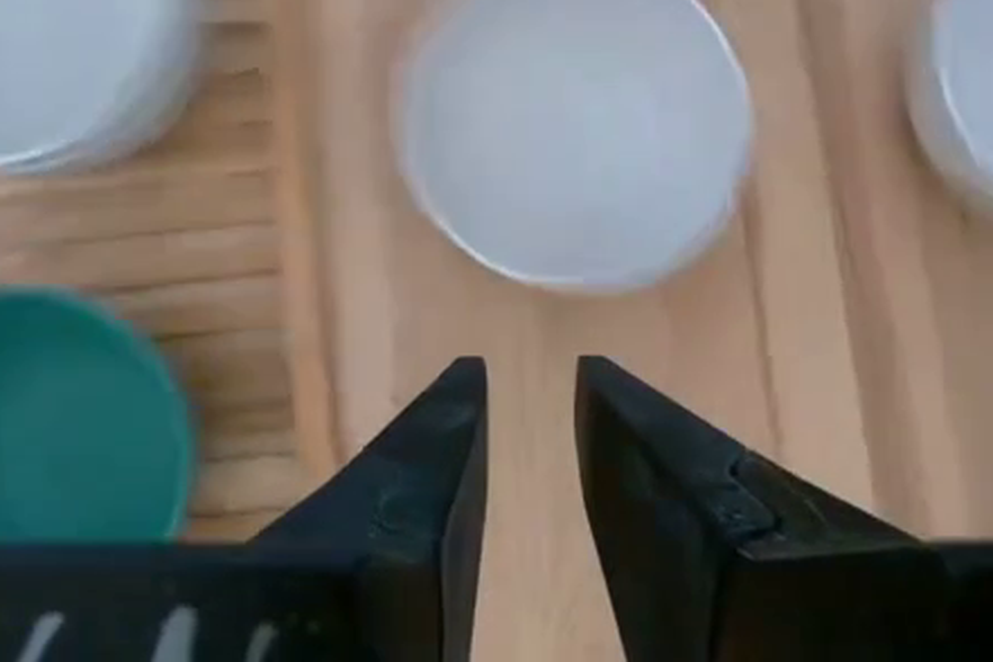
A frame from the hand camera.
the teal bowl at <10, 417> relative to gripper:
Left: 23.6 centimetres; down: 13.2 centimetres; forward: 20.2 centimetres.
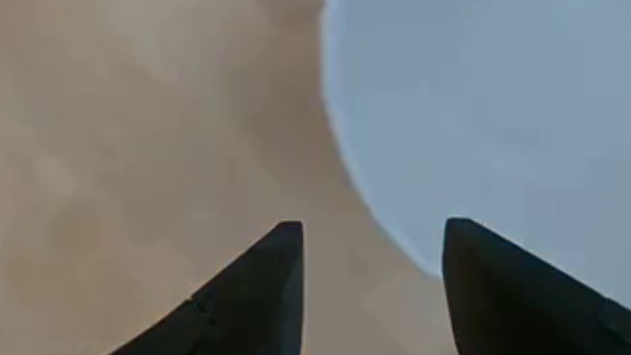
the white bowl at <616, 18> relative to gripper:
Right: 9.6 centimetres; up: 1.9 centimetres; forward: 12.1 centimetres.
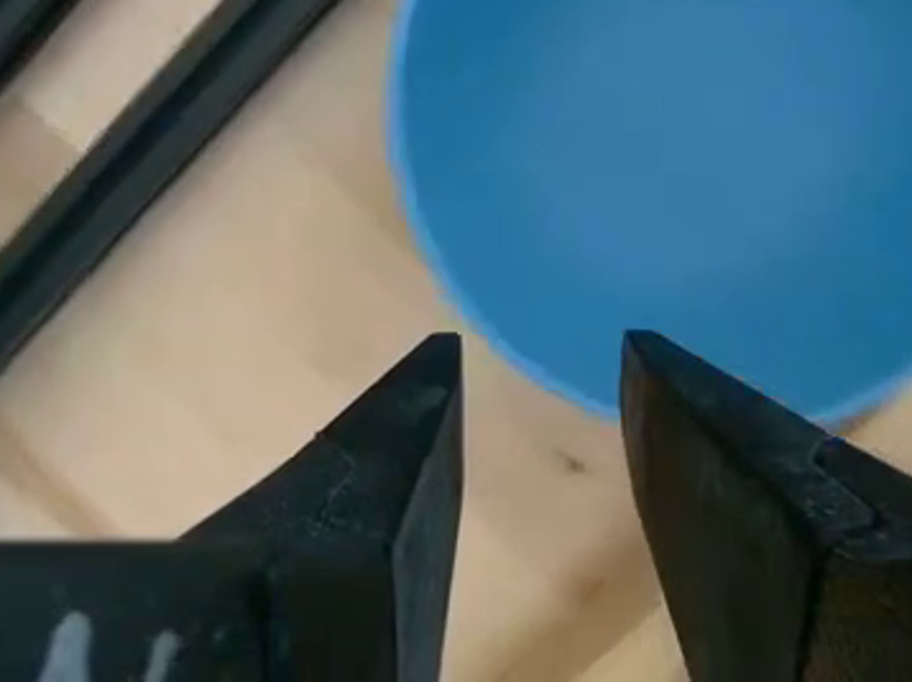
the bright blue bowl at <739, 67> relative to gripper:
Right: 6.5 centimetres; up: 2.0 centimetres; forward: 13.2 centimetres.
